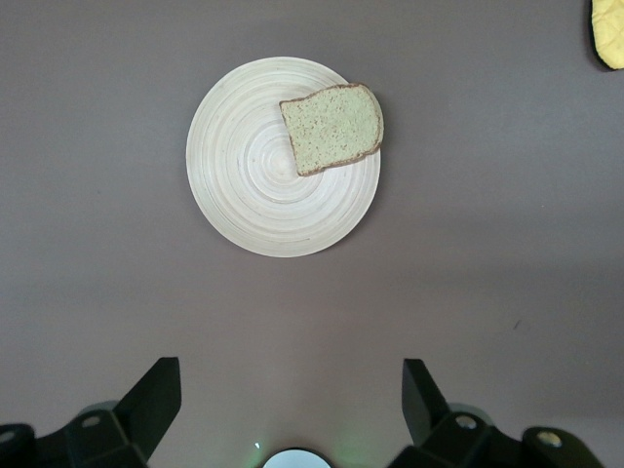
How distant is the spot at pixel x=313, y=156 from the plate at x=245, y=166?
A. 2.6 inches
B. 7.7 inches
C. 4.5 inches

C

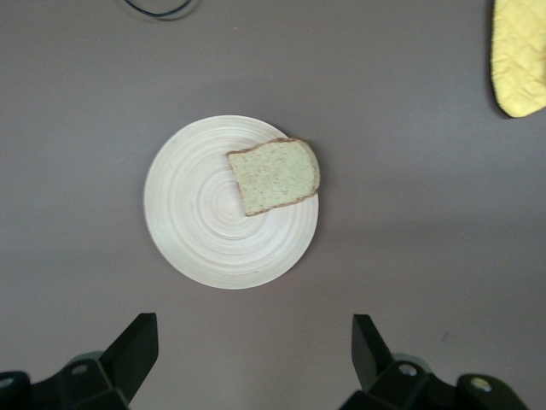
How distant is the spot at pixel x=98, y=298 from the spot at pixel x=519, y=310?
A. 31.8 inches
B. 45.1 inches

A

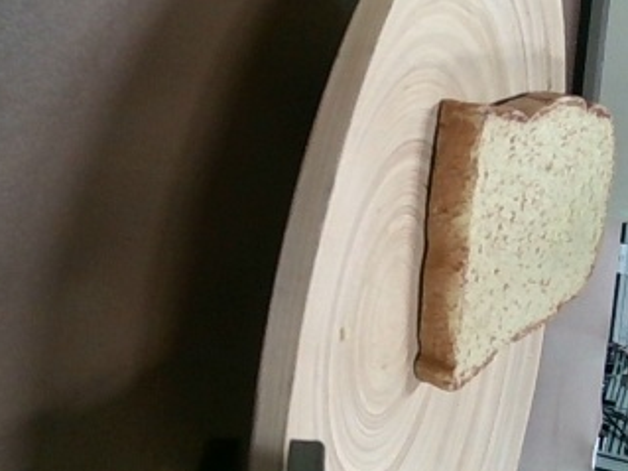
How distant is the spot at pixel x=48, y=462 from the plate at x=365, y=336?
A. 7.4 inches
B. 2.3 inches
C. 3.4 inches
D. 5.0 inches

D

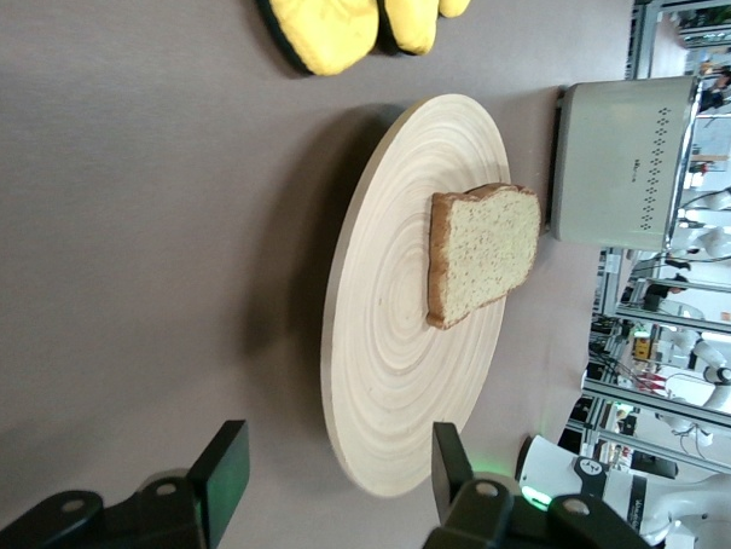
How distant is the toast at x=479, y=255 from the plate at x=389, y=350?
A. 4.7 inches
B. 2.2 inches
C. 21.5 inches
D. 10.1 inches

A

